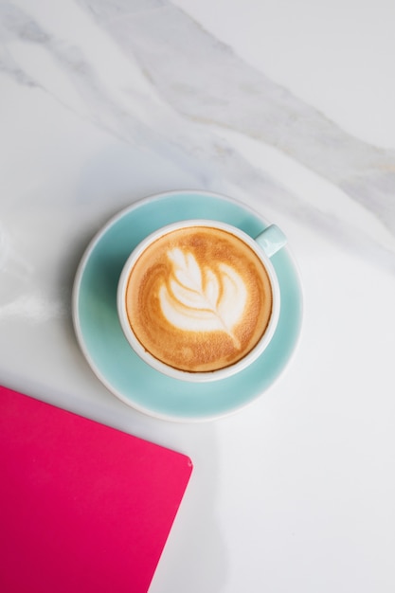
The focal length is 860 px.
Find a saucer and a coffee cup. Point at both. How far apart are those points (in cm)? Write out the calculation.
Saucer: at (116, 344), depth ≈ 55.7 cm
Coffee cup: at (201, 298), depth ≈ 52.7 cm
Difference in the image plane ≈ 6.3 cm
Depth difference = 55.7 - 52.7 = 3.0 cm
Straight-line distance = √(difference in the image plane² + depth difference²) = √(6.3² + 3.0²) = 7.0 cm
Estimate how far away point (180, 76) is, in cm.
60.0
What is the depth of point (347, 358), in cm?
59.3
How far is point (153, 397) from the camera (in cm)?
55.2
